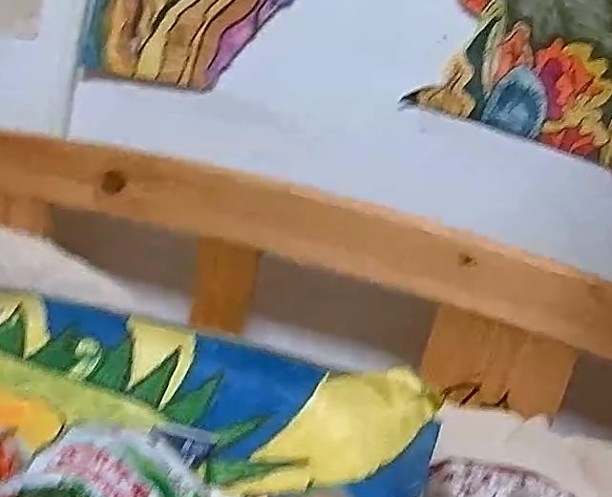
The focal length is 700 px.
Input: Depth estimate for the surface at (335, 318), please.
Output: 57.8 centimeters
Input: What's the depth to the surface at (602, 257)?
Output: 58.3 centimeters
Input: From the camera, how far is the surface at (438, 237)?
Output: 53.5 centimeters
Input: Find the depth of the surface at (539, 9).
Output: 56.6 centimeters
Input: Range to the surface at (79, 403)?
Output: 47.4 centimeters
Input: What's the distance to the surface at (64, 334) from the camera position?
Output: 52.6 centimeters
